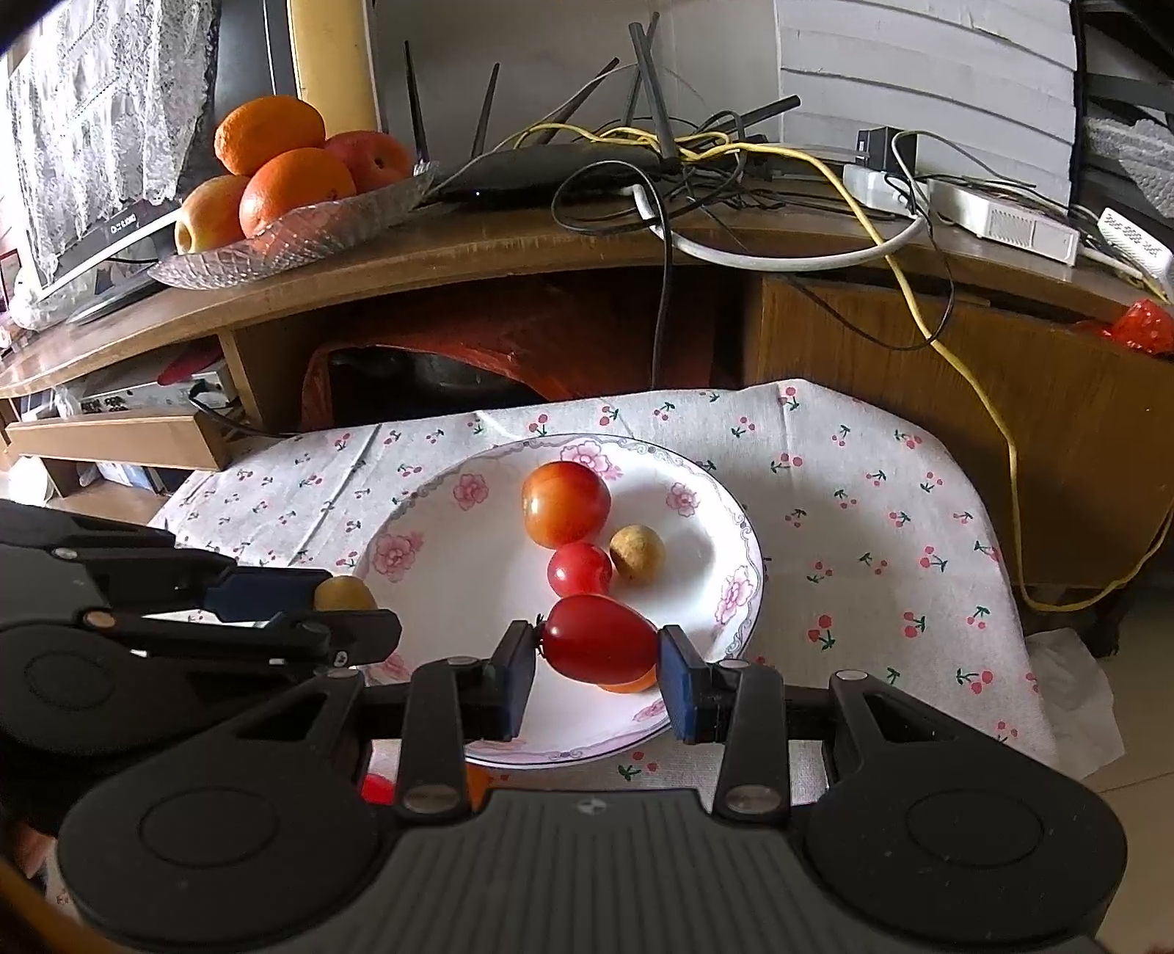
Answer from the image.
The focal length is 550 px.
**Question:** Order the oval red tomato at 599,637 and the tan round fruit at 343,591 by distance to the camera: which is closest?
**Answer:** the oval red tomato

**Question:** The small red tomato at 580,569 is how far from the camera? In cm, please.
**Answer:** approximately 23.5 cm

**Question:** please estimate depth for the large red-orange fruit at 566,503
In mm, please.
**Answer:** approximately 251 mm

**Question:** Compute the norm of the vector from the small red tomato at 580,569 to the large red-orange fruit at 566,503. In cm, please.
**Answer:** approximately 3.3 cm

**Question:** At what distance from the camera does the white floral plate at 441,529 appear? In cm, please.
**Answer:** approximately 27.8 cm

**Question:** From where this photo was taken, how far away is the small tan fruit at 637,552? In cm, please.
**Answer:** approximately 23.6 cm

